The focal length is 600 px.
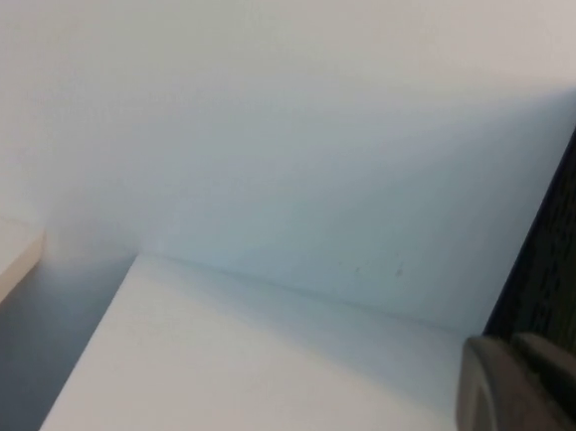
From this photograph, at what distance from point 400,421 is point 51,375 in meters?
0.402

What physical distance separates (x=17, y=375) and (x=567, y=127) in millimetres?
628

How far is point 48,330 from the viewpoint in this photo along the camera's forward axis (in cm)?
64.7

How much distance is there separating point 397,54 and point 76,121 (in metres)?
0.302

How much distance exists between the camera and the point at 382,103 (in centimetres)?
56.1

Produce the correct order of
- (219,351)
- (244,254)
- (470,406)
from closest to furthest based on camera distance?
(470,406) → (219,351) → (244,254)

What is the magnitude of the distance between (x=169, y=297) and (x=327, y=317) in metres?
0.162

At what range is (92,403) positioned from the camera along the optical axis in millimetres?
400

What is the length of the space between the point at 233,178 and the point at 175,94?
0.315 feet

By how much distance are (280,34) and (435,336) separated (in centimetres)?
34.7

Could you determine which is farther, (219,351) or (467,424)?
(219,351)

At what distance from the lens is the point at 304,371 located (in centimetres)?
50.8

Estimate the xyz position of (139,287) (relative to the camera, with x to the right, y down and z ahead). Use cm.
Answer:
(-13.9, 6.8, 55.9)

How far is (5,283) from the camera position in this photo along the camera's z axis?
53.3 cm

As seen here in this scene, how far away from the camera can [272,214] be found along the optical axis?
60.4 cm

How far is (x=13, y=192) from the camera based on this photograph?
0.591 meters

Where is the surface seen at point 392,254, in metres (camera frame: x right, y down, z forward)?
(0.108, 0.041, 0.624)

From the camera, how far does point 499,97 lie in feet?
1.837

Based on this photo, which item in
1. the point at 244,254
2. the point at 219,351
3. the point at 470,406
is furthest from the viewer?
the point at 244,254

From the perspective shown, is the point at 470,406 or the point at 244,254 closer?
the point at 470,406

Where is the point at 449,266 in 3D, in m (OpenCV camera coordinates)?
(0.168, 0.054, 0.632)

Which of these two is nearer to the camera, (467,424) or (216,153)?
(467,424)

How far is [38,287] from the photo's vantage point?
0.627 meters
